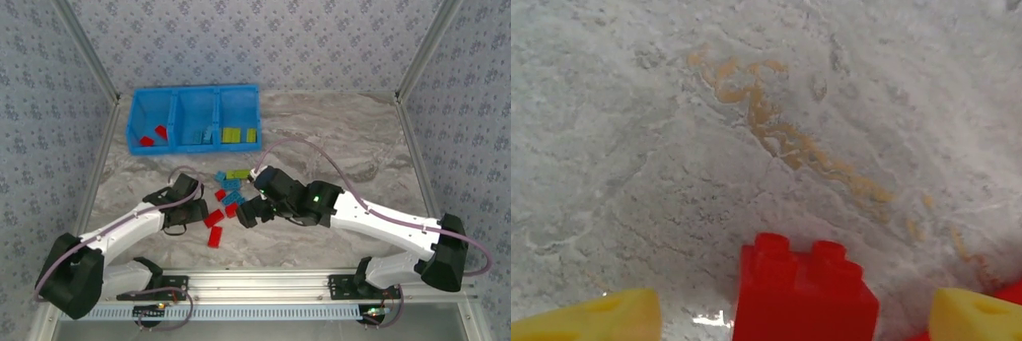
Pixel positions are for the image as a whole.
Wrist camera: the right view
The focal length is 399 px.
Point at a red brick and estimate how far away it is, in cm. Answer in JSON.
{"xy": [803, 306], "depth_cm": 8.6}
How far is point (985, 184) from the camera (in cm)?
12.2
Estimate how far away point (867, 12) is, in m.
0.113
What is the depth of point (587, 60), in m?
0.106
